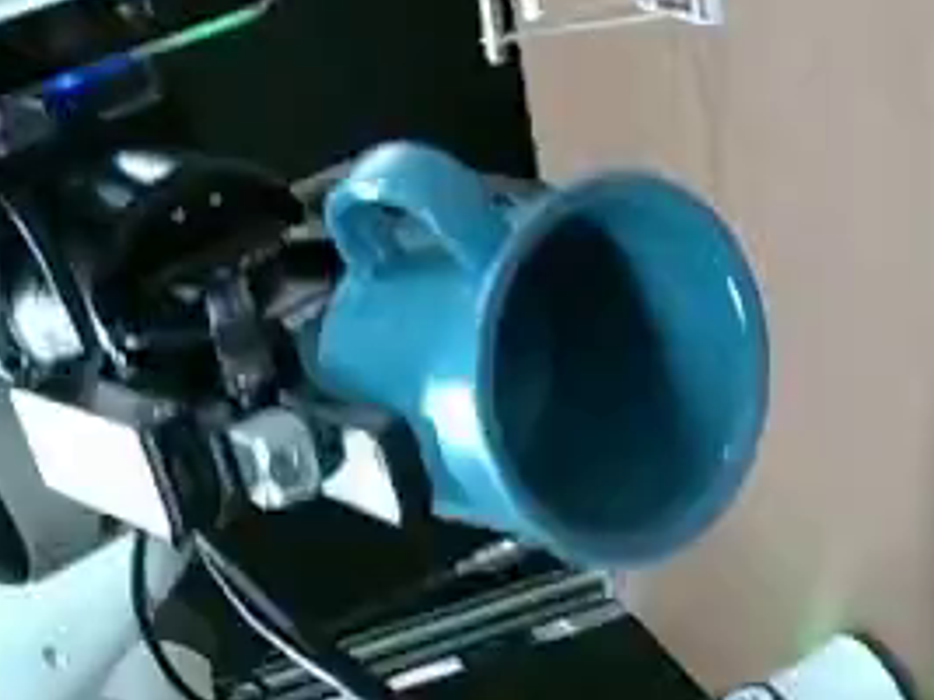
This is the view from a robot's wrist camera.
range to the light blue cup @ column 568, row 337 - 31.1 centimeters
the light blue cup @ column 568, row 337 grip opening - 6.7 centimeters
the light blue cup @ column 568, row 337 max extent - 9.9 centimeters
